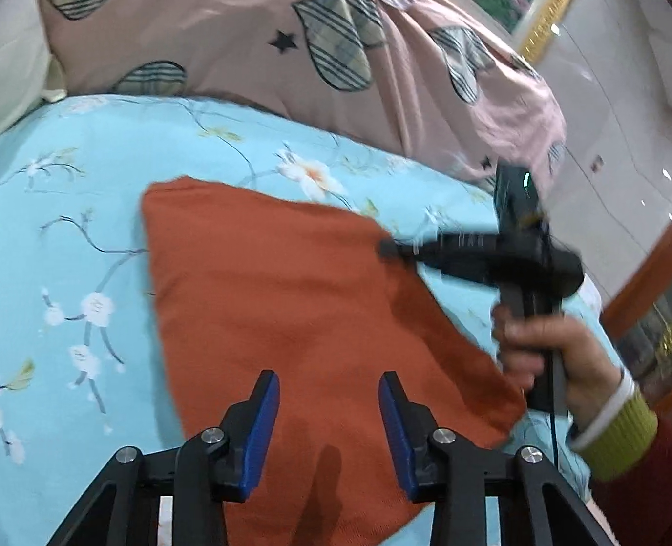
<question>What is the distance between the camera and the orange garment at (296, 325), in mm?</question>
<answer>193</answer>
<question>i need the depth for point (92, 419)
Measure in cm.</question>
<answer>11.4</answer>
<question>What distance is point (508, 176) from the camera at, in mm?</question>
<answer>216</answer>
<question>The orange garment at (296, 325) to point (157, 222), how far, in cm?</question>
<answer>14.1</answer>
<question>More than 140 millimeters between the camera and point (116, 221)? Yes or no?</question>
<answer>yes</answer>
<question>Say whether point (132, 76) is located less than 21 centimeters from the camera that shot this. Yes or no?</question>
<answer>no</answer>
